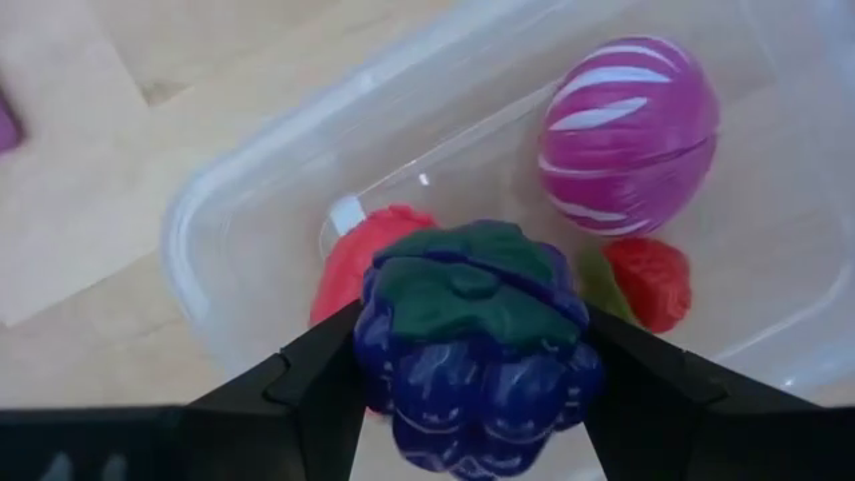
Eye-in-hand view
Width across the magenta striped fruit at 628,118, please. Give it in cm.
4.7 centimeters
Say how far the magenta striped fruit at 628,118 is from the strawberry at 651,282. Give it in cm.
5.0 centimeters
